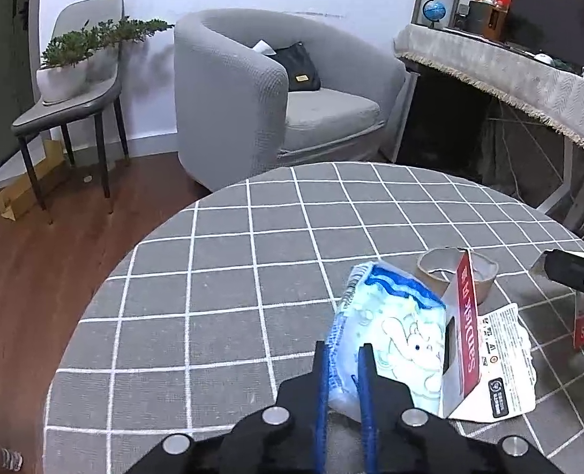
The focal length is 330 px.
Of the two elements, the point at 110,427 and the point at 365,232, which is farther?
the point at 365,232

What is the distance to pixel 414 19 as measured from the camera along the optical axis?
128.5 centimetres

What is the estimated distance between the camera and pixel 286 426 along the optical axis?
71mm

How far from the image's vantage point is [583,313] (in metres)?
0.131

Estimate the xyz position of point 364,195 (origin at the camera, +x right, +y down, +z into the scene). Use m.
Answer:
(0.061, -0.036, 0.276)

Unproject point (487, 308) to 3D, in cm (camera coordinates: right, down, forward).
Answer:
(12.6, 4.5, 18.3)

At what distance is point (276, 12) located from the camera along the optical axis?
114.0 centimetres

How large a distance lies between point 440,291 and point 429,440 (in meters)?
0.123

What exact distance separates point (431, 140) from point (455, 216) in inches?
54.74

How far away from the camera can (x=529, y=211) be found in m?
0.289

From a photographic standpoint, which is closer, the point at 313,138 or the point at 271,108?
the point at 271,108

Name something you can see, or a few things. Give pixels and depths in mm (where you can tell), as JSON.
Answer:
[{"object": "blue-and-white tissue pack", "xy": [389, 327], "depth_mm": 133}, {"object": "red-and-white card package", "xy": [486, 370]}, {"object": "round checked table", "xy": [239, 290], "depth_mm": 187}, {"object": "cardboard tape core", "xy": [484, 282], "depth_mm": 172}]

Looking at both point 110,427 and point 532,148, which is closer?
point 110,427

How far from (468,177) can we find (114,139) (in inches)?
71.31

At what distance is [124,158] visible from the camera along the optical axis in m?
1.454

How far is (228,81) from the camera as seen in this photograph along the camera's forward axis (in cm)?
74.5

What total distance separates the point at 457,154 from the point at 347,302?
1696 millimetres

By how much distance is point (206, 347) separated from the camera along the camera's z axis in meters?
0.156
